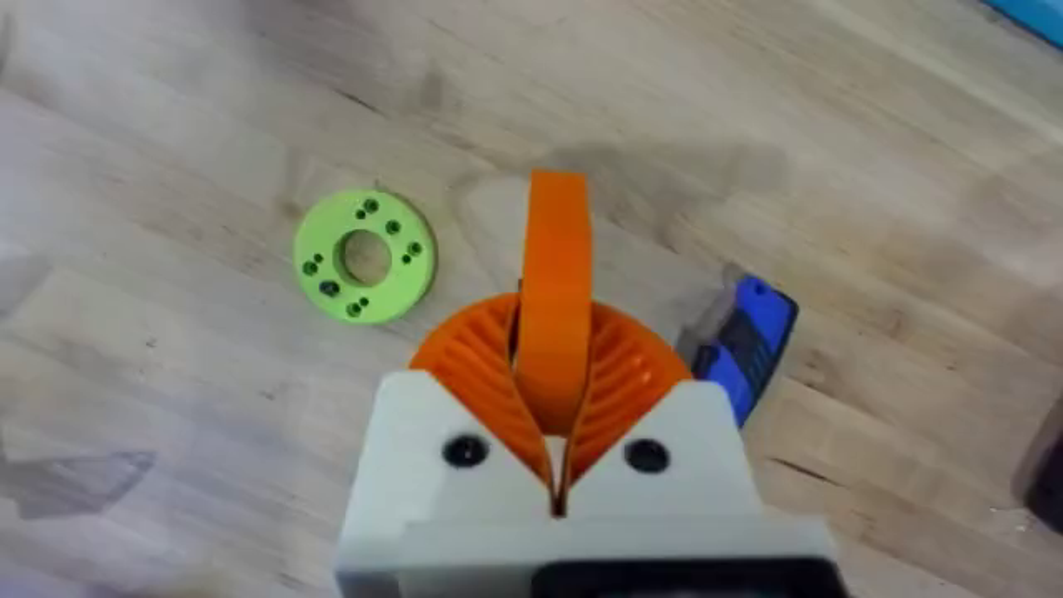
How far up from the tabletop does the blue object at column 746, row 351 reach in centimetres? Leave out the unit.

4.1

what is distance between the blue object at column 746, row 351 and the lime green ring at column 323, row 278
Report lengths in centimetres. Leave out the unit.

28.1

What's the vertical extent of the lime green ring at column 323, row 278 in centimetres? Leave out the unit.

2.4

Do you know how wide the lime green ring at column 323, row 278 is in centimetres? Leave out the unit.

9.0

